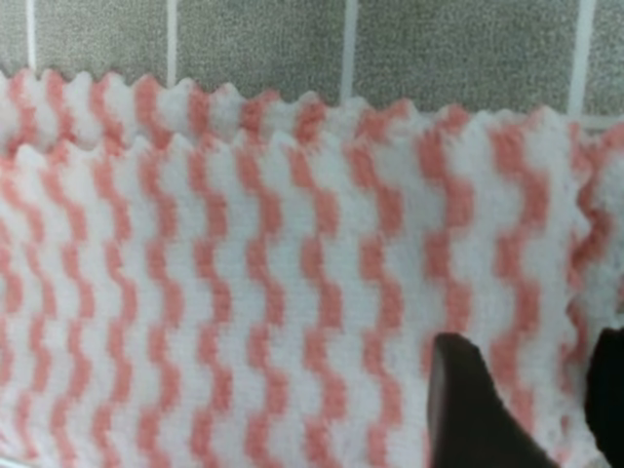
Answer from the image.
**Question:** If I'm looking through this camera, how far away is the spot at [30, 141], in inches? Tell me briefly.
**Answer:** The spot at [30, 141] is at a depth of 6.7 in.

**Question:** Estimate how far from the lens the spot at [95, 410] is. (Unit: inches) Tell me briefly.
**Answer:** The spot at [95, 410] is at a depth of 6.5 in.

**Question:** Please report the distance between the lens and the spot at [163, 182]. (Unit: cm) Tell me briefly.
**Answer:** The spot at [163, 182] is at a depth of 15.6 cm.

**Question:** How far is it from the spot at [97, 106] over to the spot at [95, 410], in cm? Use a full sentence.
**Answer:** In the real scene, the spot at [97, 106] and the spot at [95, 410] are separated by 8.3 cm, point to point.

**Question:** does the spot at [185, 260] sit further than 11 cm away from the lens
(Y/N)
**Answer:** Y

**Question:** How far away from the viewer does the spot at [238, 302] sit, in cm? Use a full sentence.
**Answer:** Relative to the camera, the spot at [238, 302] sits at a depth of 15.1 cm.

